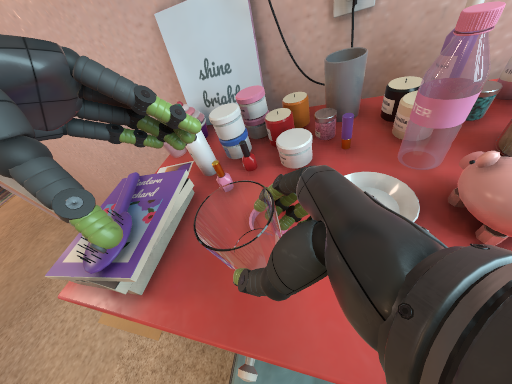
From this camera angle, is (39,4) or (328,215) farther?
(39,4)

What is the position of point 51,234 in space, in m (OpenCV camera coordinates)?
(-1.895, 0.394, 1.796)

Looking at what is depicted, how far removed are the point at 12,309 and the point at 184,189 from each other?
1.97 meters

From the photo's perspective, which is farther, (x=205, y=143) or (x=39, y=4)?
(x=39, y=4)

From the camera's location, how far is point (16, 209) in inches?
91.73

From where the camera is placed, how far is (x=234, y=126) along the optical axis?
421 millimetres

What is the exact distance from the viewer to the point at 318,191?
0.361ft

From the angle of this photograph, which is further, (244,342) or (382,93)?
(382,93)

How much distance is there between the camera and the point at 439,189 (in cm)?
29.2

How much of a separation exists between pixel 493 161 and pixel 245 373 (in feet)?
1.29

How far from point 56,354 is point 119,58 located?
1.51m

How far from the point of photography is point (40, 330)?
3.819 feet

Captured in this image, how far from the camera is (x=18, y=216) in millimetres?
2199

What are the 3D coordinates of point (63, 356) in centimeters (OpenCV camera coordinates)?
(-101.9, 87.1, 102.6)

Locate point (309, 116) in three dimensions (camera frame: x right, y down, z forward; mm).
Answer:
(137, -193, 495)

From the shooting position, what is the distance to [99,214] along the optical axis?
0.349 ft

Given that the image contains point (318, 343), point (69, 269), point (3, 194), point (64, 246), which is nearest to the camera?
point (318, 343)

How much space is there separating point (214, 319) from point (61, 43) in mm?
967

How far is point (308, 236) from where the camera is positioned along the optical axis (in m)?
0.10

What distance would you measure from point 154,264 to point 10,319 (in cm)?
187.0

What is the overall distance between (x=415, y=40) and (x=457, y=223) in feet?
1.49

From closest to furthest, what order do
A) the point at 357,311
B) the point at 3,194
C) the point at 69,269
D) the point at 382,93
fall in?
the point at 357,311 → the point at 69,269 → the point at 382,93 → the point at 3,194

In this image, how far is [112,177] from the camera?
1.22 m
